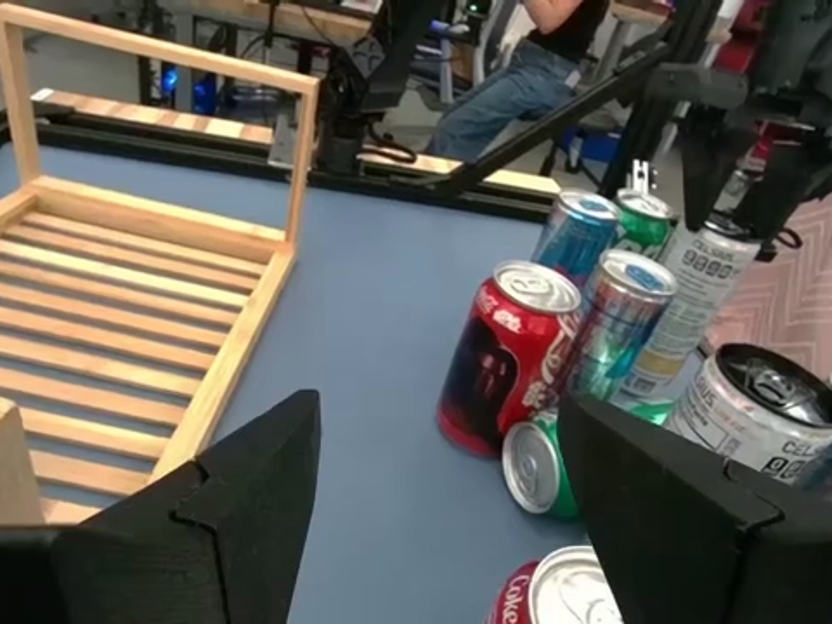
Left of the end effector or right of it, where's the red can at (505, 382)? Easy: right.
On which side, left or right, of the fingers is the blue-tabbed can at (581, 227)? Right, no doubt.
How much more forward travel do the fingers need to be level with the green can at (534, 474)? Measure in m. Something like 0.188 meters.
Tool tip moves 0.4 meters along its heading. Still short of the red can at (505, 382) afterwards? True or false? false
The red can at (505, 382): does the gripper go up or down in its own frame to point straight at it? For pointing at the red can at (505, 382), the required vertical shift in the gripper's own frame is down.
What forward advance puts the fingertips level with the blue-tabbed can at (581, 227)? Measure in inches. 12.6 inches forward.
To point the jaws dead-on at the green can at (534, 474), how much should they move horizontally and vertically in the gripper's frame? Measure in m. The alignment correction needed for the green can at (534, 474) in the gripper's own frame is 0.077 meters right and 0.149 meters down.
